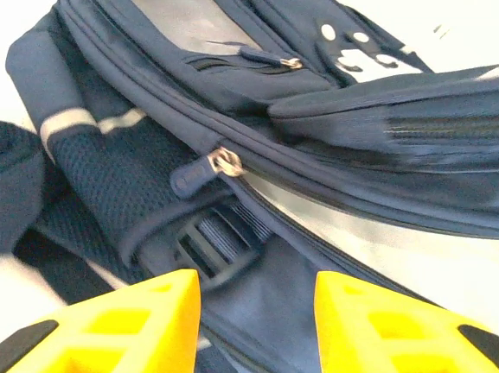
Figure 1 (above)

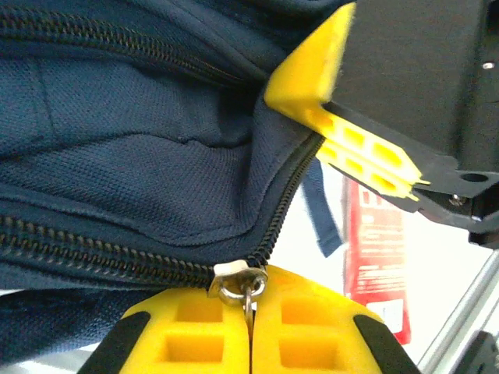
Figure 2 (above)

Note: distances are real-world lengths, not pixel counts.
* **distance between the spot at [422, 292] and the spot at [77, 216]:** 13 inches.
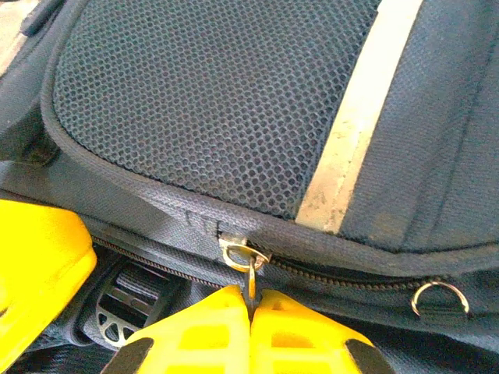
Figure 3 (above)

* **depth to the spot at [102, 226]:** 5 inches.
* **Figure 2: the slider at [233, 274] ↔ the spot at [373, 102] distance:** 2 inches.
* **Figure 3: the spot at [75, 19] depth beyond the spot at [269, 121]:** 1 inch.
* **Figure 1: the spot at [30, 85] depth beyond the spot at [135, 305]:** 5 inches.
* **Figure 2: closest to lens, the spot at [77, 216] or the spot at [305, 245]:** The spot at [77, 216].
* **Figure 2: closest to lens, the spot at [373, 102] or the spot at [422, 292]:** The spot at [373, 102].
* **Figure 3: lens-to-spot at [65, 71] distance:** 4 inches.
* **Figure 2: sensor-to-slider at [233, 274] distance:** 3 inches.
